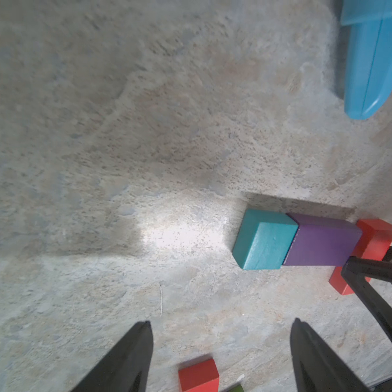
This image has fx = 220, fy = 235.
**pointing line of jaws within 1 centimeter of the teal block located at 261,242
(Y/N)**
N

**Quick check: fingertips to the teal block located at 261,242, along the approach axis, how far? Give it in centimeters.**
Close to 3.4 centimeters.

